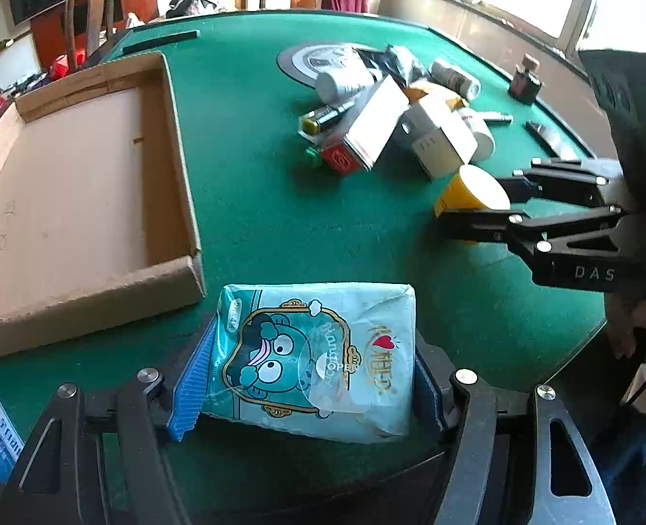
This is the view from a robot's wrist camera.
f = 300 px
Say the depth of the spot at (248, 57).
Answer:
354 mm
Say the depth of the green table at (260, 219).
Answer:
178 mm
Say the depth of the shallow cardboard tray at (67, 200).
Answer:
157 mm
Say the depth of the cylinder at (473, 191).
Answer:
143 mm
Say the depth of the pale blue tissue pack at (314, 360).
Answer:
92 mm
